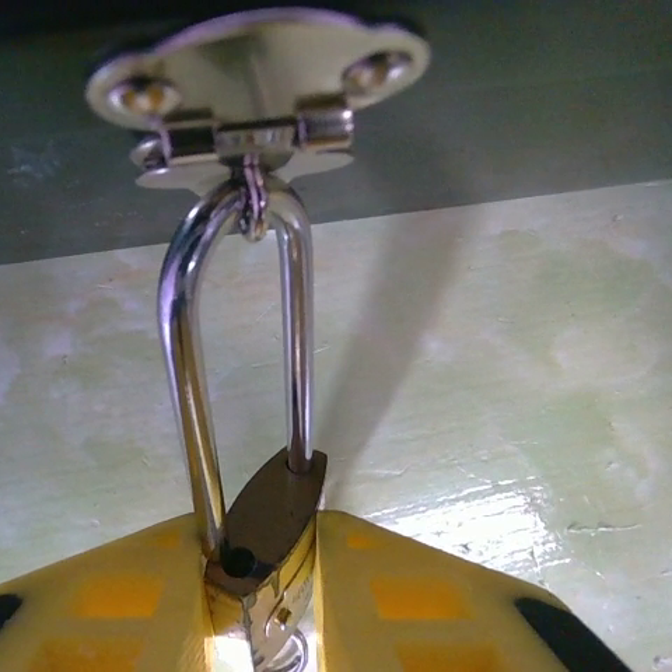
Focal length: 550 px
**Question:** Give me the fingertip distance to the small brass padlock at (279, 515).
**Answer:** 0.7 cm

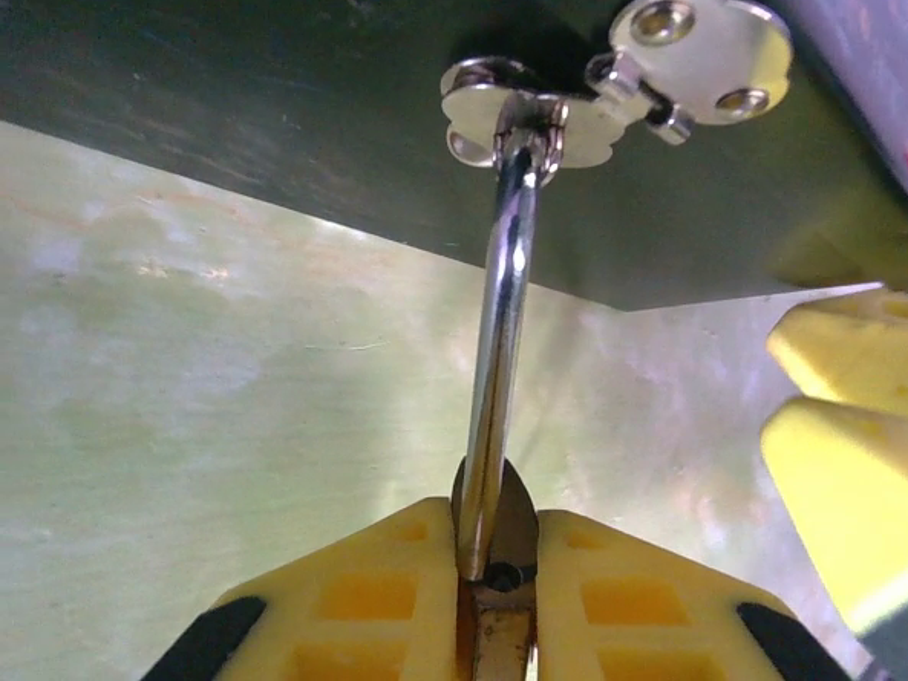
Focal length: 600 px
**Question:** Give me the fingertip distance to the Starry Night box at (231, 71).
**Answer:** 7.0 cm

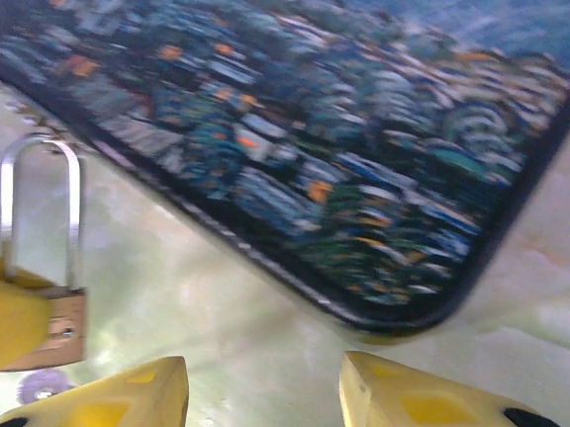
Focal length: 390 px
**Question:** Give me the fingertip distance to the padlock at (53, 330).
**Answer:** 7.9 cm

